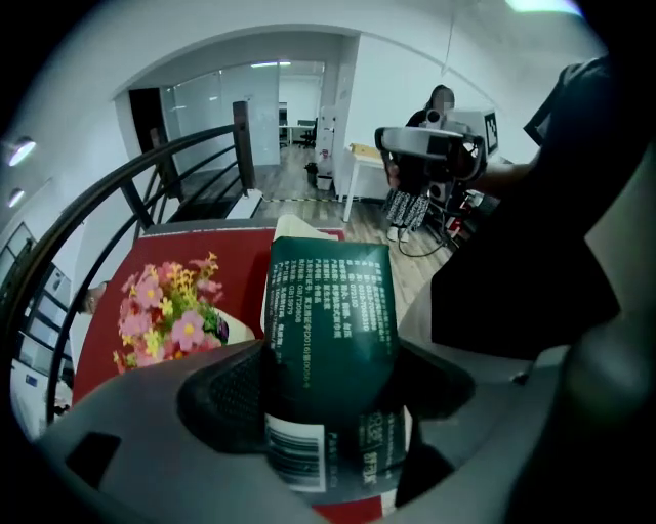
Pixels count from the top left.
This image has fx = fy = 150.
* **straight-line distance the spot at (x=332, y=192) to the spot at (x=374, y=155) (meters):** 1.10
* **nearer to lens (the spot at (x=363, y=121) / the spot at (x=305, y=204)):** spot at (x=363, y=121)
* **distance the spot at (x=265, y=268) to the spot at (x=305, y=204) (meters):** 1.96
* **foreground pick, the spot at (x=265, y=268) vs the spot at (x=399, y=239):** spot at (x=265, y=268)
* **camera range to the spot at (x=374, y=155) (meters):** 1.39
